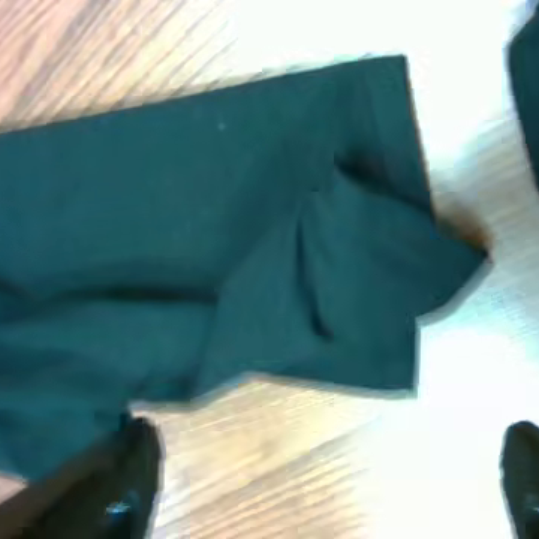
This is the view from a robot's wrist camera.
The forward offset of the black garment at (119, 256) from the gripper's fingertips along the approach axis is 20 centimetres.
To line up with the black garment at (119, 256), the gripper must shift left.
